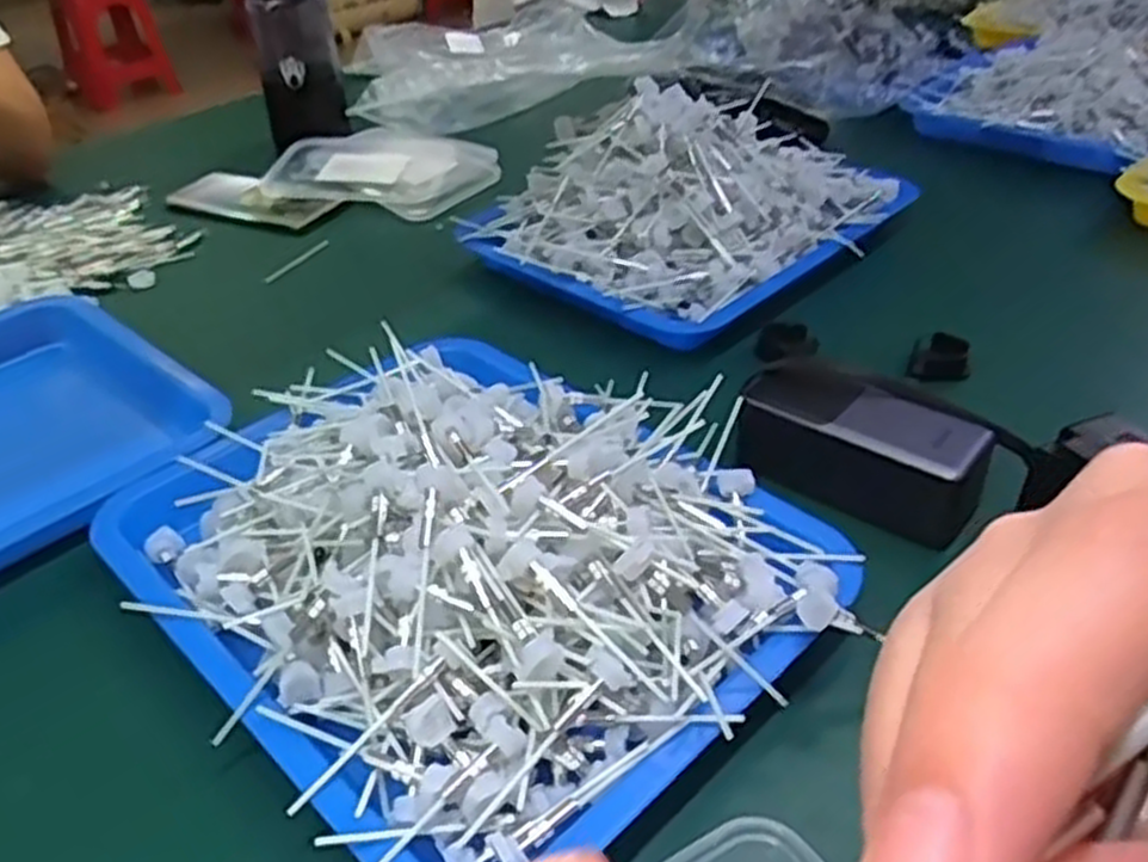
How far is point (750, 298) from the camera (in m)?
0.699
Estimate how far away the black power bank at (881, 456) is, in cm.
52.5
